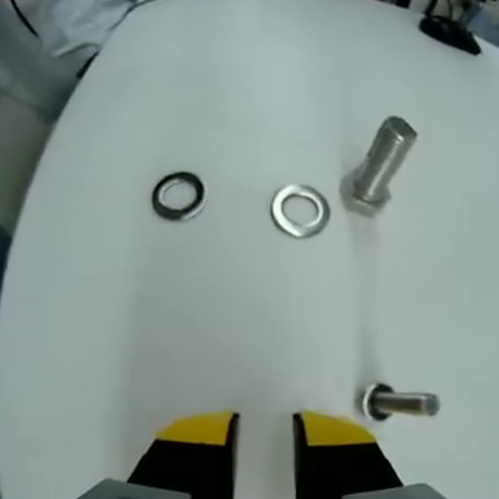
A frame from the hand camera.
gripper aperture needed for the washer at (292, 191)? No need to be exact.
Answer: 4 cm
